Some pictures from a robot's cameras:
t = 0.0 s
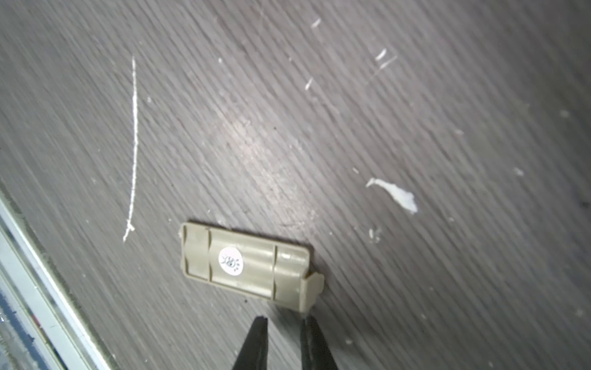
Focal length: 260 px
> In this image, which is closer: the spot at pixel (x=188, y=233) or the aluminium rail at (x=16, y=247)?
The spot at pixel (x=188, y=233) sits closer.
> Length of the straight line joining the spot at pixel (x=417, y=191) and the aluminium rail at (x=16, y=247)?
I'd say 23 cm.
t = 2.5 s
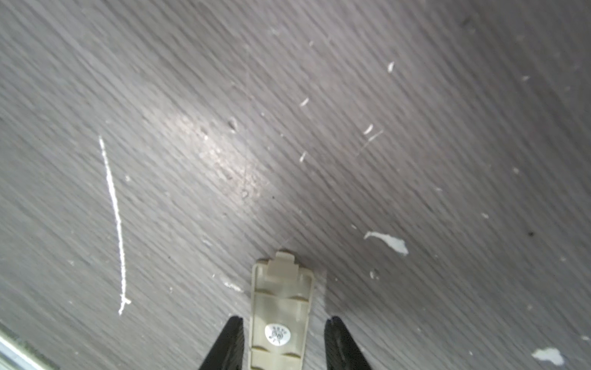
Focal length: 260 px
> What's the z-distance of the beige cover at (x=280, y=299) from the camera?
I'd say 10 cm.
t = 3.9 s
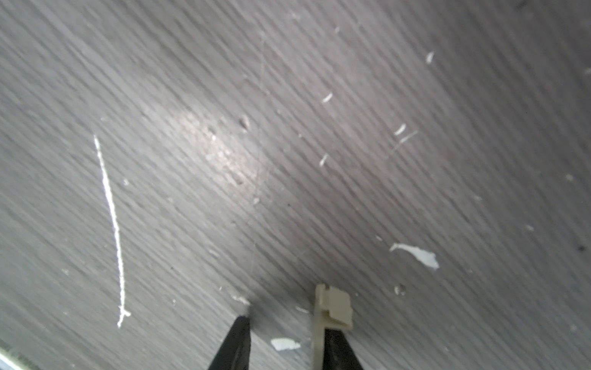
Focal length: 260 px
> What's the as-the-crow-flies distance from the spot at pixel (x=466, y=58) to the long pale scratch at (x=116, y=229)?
About 12 cm.
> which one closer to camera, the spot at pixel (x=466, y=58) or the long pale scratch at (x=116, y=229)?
Looks like the spot at pixel (x=466, y=58).
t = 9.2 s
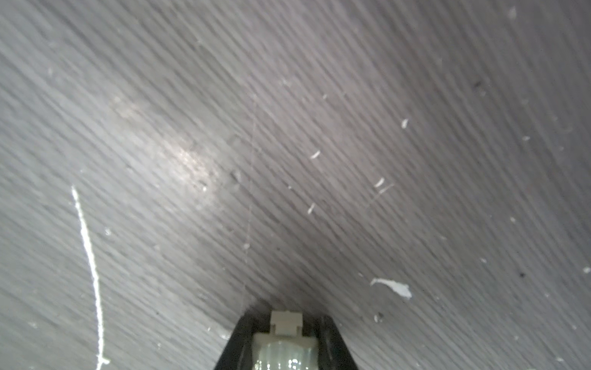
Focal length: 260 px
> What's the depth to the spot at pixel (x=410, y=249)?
Somewhere near 9 cm.
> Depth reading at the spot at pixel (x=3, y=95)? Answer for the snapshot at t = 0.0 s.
Roughly 13 cm from the viewpoint.
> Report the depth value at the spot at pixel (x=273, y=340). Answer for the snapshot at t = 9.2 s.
Roughly 9 cm.
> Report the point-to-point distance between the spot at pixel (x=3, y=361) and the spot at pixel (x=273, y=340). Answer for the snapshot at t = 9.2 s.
Somewhere around 12 cm.
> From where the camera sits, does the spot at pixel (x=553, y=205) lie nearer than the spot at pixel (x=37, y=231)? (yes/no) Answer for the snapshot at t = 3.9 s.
yes
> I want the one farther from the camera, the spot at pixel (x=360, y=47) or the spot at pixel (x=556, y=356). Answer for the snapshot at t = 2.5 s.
Probably the spot at pixel (x=556, y=356).
